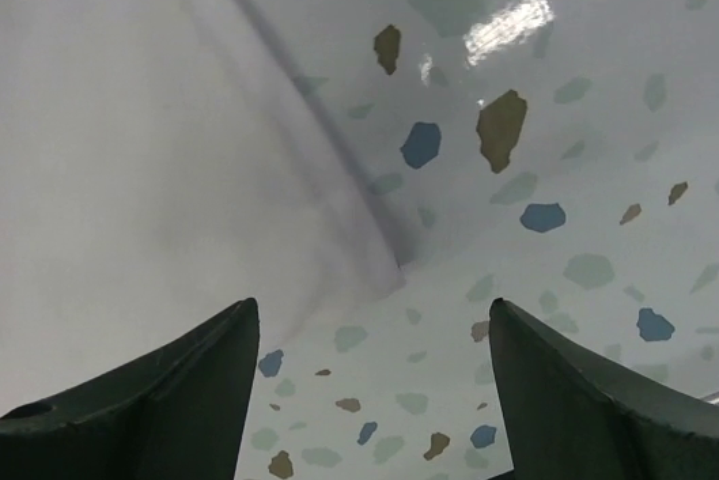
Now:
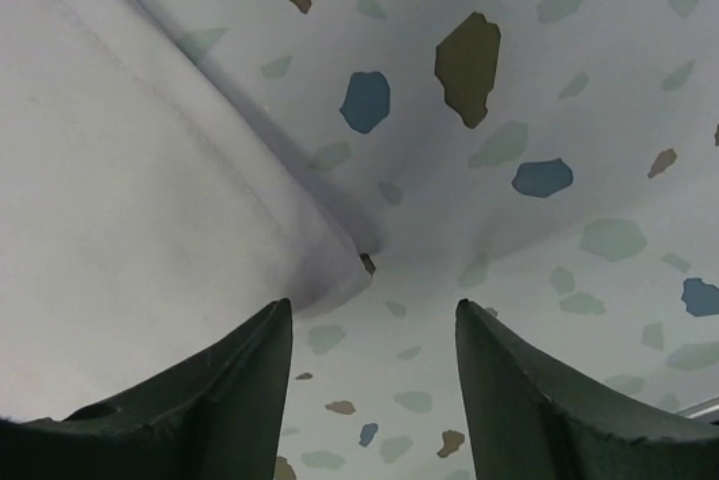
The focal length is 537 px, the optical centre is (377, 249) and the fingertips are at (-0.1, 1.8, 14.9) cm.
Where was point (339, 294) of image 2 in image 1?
[372, 297]
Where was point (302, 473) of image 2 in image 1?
[299, 470]
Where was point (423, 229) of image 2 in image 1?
[447, 249]
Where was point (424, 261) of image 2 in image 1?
[444, 276]
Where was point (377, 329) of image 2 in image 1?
[394, 333]
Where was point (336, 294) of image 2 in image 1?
[370, 297]
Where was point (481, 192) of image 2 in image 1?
[497, 223]
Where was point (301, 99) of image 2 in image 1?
[373, 137]
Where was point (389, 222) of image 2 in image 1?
[422, 241]
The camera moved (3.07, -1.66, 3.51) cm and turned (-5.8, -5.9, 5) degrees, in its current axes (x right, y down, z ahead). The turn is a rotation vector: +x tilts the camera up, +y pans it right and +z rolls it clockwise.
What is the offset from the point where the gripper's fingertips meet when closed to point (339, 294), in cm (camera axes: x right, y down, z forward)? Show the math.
In image 1: (372, 297)
Lens distortion: small
With the camera's turn undone = (372, 297) rotated by (5.8, 5.9, -5) degrees = (429, 240)
Parallax in x = 429 - 339 = 90 px
Pixels from centre = 429 - 377 = 52 px
Depth = (focal length × move right - pixels from centre × move ahead) / parallax = (537 × 3.07 - 52 × 3.51) / 90 = (1648.59 - 182.52) / 90 = 1466.07 / 90 = 16.3 cm
Right of the camera = (x - centre x) × depth / focal length = (339 - 377) × 16.3 / 537 = -1.2 cm
Down from the camera = (y - centre y) × depth / focal length = (294 - 249) × 16.3 / 537 = 1.4 cm
Offset = (right, down, depth) - fingertips = (-1.2, 1.4, 16.3) - (-0.1, 1.8, 14.9) = (-1.1, -0.4, 1.4) cm
Is that point where the fingertips would close? maybe
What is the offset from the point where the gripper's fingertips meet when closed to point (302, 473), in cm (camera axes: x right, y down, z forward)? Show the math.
In image 1: (299, 470)
Lens distortion: small
With the camera's turn undone = (299, 470) rotated by (5.8, 5.9, -5) degrees = (373, 411)
Parallax in x = 373 - 302 = 71 px
Pixels from centre = 373 - 377 = -4 px
Depth = (focal length × move right - pixels from centre × move ahead) / parallax = (537 × 3.07 - (-4) × 3.51) / 71 = (1648.59 - (-14.04)) / 71 = 1662.63 / 71 = 23.4 cm
Right of the camera = (x - centre x) × depth / focal length = (302 - 377) × 23.4 / 537 = -3.3 cm
Down from the camera = (y - centre y) × depth / focal length = (473 - 249) × 23.4 / 537 = 9.8 cm
Offset = (right, down, depth) - fingertips = (-3.3, 9.8, 23.4) - (-0.1, 1.8, 14.9) = (-3.2, 8.0, 8.5) cm
Is that point where the fingertips would close? no
